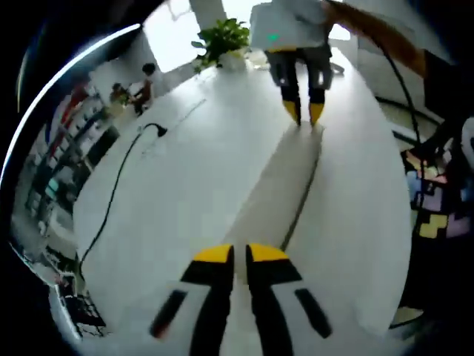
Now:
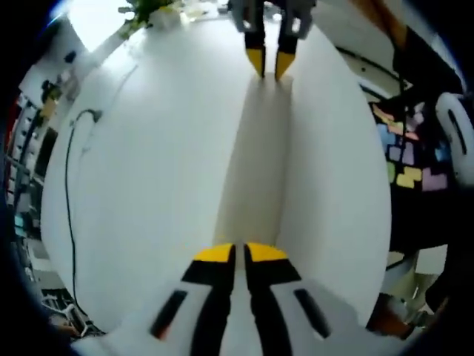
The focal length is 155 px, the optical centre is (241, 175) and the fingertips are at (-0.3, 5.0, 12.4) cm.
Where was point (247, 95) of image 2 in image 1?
[283, 137]
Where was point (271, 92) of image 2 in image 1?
[305, 137]
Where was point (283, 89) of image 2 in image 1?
[316, 135]
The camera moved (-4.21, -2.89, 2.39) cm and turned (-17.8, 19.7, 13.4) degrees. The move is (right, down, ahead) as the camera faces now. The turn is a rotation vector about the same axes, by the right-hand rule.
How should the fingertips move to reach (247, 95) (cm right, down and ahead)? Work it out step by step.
Same point in image 1: (283, 137)
Lens distortion: small
Without the rotation = (283, 137) rotated by (17.8, -19.7, -13.4) degrees = (214, 78)
Disparity in x = 214 - 247 = -33 px
Pixels from centre = 214 - 241 = -27 px
Depth = (focal length * move right - pixels from centre * move ahead) / disparity = (155 * (-4.21) - (-27) * 2.39) / (-33) = (-652.55 - (-64.53)) / (-33) = -588.02 / (-33) = 17.8 cm
Right of the camera ≈ 0.8 cm
Down from the camera ≈ -10.2 cm
Offset = (right, down, depth) - fingertips = (0.8, -10.2, 17.8) - (-0.3, 5.0, 12.4) = (1.1, -15.2, 5.4) cm
If I closed now, would that point be between the fingertips? no
